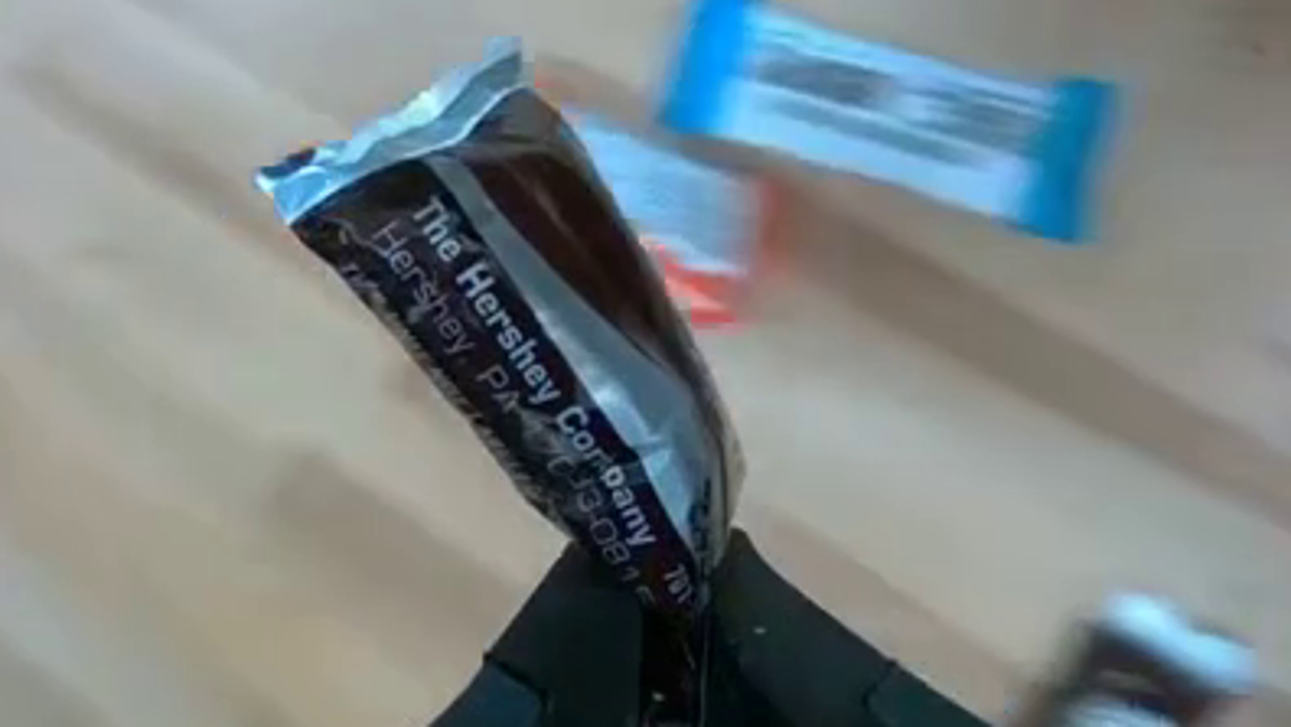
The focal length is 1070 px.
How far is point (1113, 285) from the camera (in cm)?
22.8
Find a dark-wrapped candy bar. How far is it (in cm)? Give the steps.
Pixel: (523, 317)
Endpoints: (389, 114), (706, 627)
Size in pixels = √((706 - 389)² + (627 - 114)²) = 603 px
True size ≈ 4.8 cm
Distance = focal length · true size / size in pixels = 1070 · 4.8 / 603 = 8.5 cm
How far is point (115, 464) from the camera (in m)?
0.33
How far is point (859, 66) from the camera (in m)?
0.23
